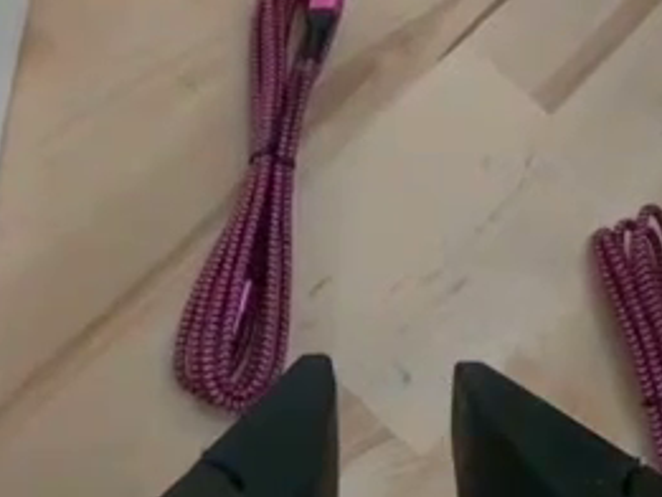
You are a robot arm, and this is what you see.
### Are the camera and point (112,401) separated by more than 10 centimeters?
Yes.

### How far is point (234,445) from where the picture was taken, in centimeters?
Roughly 7.9 centimeters.

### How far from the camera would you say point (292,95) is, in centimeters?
Roughly 27.3 centimeters.

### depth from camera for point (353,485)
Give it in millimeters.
Roughly 242 millimeters.

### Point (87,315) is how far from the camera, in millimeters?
Roughly 249 millimeters.

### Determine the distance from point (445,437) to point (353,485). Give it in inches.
Roughly 1.3 inches.

